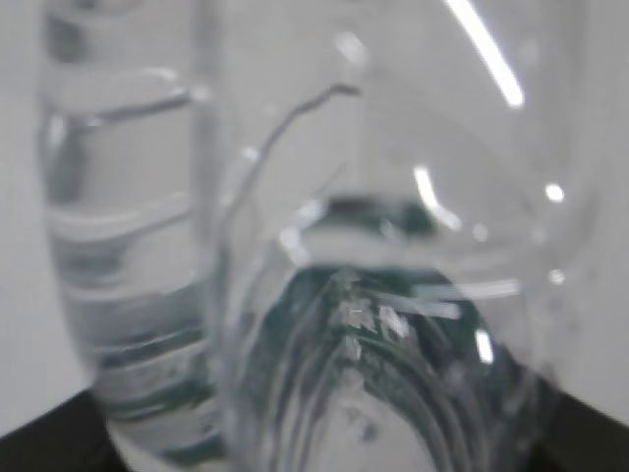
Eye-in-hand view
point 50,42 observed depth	13 inches
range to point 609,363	12 inches
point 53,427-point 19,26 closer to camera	point 53,427
